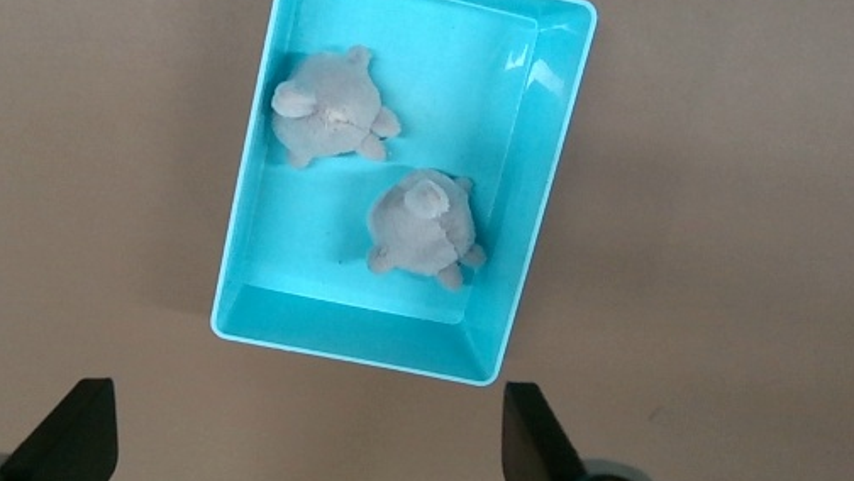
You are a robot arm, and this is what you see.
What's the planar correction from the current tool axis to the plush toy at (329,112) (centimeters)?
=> The gripper should go 0.8 centimeters left and 7.7 centimeters up.
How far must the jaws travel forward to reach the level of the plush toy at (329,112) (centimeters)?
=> That'd be 37.4 centimeters.
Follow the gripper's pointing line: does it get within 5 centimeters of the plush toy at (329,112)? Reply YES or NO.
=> NO.
